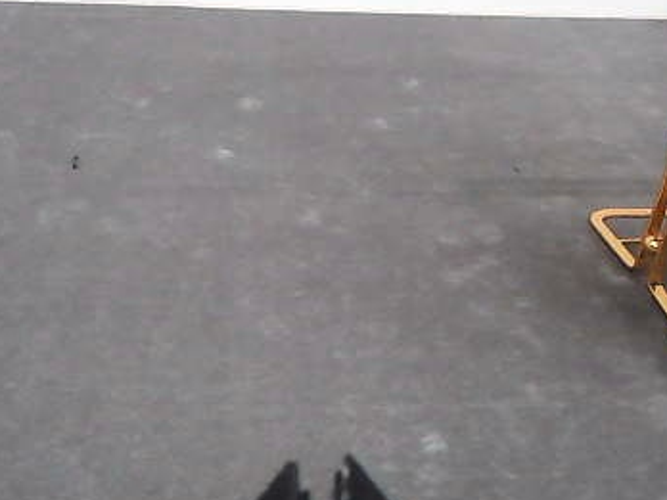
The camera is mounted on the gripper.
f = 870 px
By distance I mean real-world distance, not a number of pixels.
**Question:** Work out how far the spot at pixel <608, 430> is from the spot at pixel <637, 52>.
**Answer:** 445 mm

**Question:** Depth check: which is nearer the camera, the spot at pixel <643, 456> or the spot at pixel <142, 228>?
**Answer:** the spot at pixel <643, 456>

**Question:** What's nearer the camera in this picture, the spot at pixel <608, 430> or the spot at pixel <637, 52>?
**Answer:** the spot at pixel <608, 430>

**Question:** What's the camera depth reading for the spot at pixel <472, 499>?
**Answer:** 272 mm

**Question:** What depth does the camera see the spot at pixel <518, 85> at?
**Answer:** 594 mm

**Question:** camera to the spot at pixel <562, 361> distance pls
**Answer:** 337 mm

**Question:** Give an estimate of the distance between the spot at pixel <643, 456> and the spot at pixel <518, 85>.
**Answer:** 350 mm

